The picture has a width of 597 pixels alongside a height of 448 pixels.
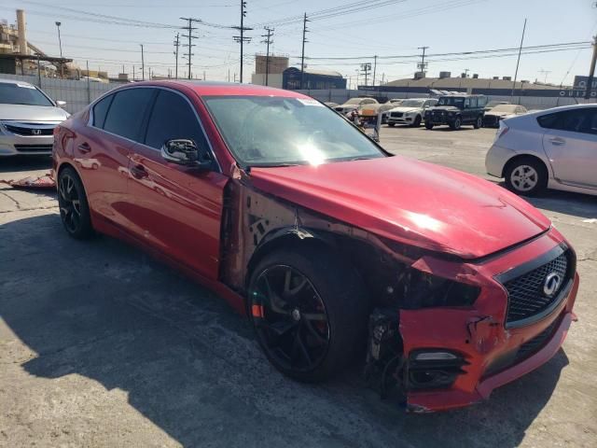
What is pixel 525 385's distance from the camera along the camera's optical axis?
8.80 feet

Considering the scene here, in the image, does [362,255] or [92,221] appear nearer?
[362,255]

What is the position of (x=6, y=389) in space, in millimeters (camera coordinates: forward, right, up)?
(2482, -1553, -879)

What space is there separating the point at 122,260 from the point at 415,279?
120 inches

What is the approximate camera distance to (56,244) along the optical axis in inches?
185

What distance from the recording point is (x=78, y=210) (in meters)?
4.58

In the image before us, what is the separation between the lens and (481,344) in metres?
2.03

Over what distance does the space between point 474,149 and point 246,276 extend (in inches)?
555

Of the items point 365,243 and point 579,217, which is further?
point 579,217

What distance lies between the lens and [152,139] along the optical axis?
3580mm

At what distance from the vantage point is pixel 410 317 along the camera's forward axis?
6.87 feet

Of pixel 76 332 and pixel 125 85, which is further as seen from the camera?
pixel 125 85

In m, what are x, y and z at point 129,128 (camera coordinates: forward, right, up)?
(3.88, -1.40, 0.79)

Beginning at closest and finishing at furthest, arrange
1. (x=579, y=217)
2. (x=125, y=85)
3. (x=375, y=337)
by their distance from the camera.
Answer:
(x=375, y=337), (x=125, y=85), (x=579, y=217)

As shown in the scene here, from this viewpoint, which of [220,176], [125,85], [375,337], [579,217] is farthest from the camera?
[579,217]

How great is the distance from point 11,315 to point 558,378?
359 centimetres

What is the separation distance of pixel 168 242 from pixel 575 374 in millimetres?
2779

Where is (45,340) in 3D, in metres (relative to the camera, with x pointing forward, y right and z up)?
(2.96, -1.61, -0.74)

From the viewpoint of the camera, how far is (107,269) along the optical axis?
13.5 ft

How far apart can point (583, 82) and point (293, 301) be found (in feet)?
300

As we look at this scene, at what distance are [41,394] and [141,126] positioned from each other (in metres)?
2.12

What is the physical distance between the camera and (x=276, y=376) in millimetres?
2678

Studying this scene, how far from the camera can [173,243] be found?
3.34 metres
